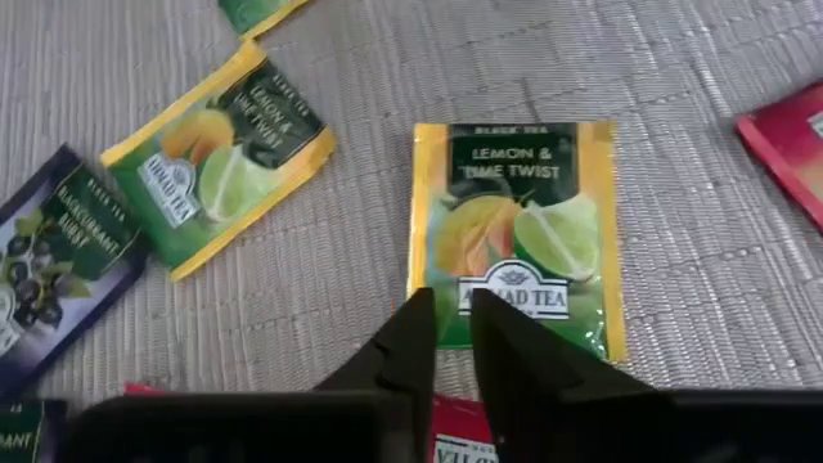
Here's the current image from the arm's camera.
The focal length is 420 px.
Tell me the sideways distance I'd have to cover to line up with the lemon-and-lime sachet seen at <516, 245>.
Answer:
Approximately 1.9 cm to the right.
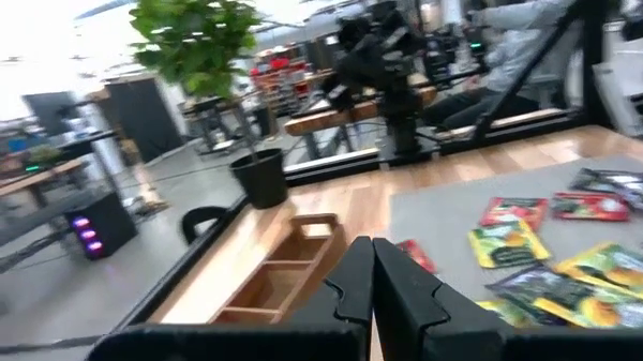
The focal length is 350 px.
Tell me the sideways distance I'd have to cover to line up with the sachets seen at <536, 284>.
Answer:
Approximately 15.9 cm to the right.
